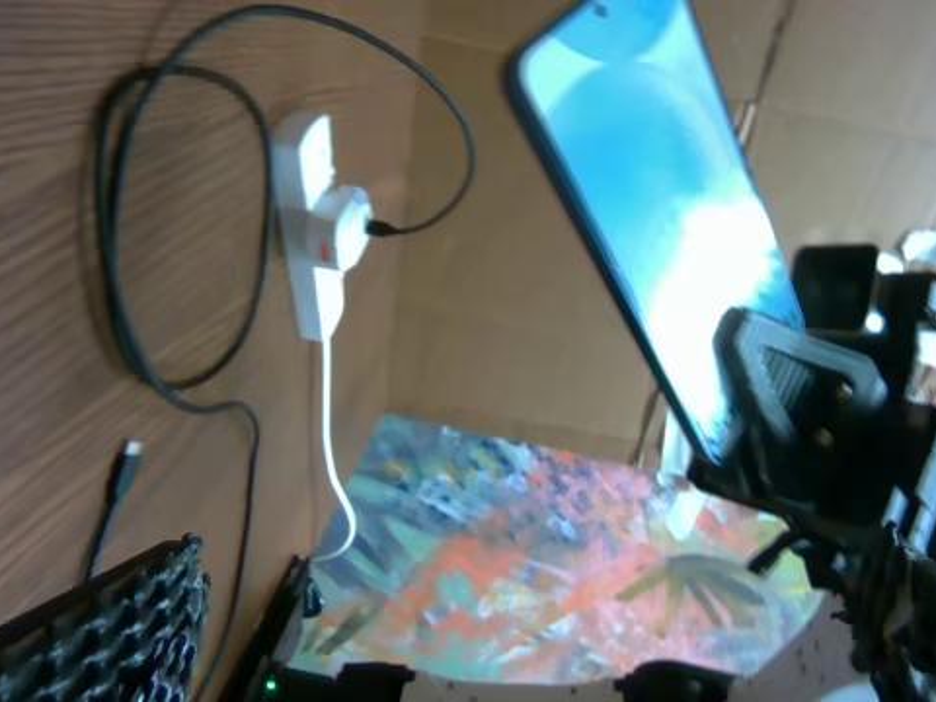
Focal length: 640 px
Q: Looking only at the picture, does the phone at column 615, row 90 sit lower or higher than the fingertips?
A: higher
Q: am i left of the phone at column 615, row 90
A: yes
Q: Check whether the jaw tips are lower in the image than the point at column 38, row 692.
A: no
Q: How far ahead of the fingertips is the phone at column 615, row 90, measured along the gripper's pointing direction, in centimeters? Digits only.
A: 12.2
